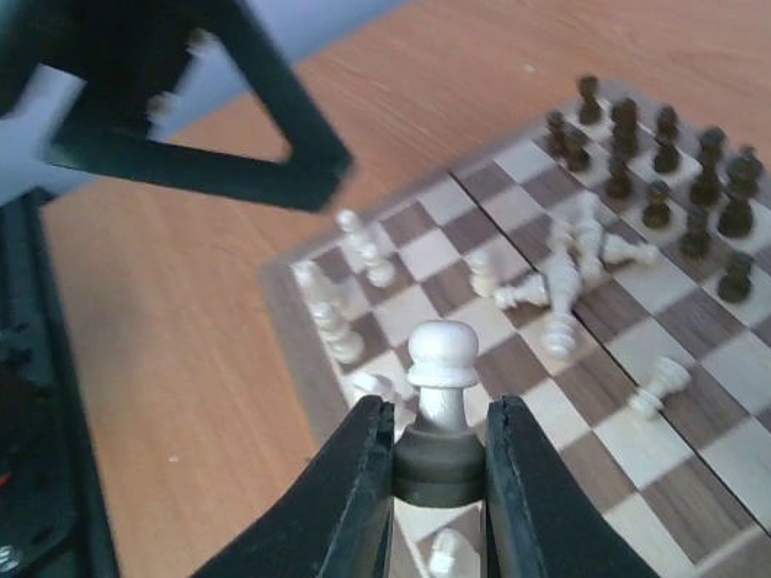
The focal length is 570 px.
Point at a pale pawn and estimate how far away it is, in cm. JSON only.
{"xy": [671, 377], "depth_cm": 25.2}
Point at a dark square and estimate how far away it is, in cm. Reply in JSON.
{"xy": [700, 323], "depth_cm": 26.9}
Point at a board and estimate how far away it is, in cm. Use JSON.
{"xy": [767, 476], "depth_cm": 21.9}
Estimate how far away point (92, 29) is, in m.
0.140
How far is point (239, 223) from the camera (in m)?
0.447
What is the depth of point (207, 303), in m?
0.396
